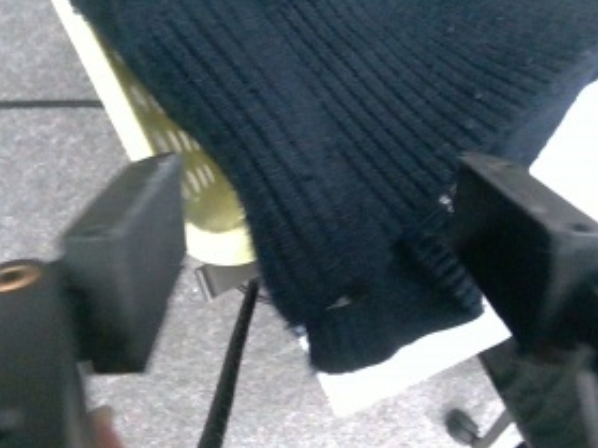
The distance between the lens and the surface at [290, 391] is 38.0 inches.
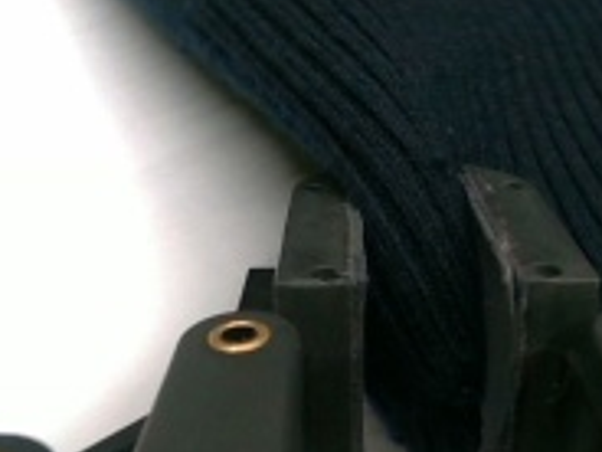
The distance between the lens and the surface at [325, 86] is 4.8 inches.
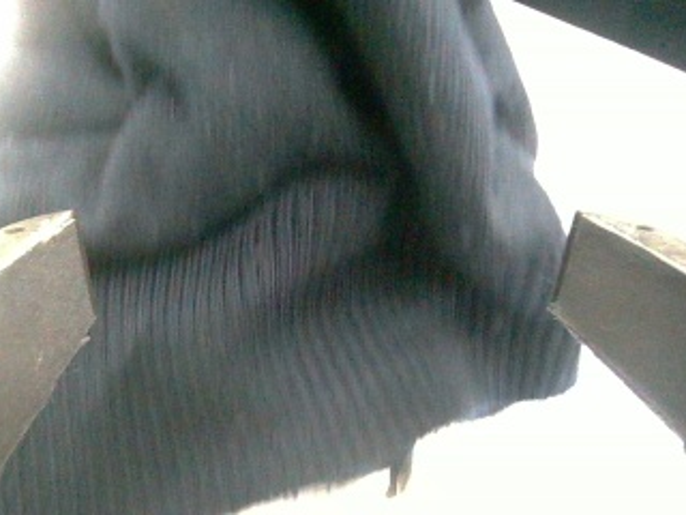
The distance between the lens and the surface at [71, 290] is 2.9 inches.
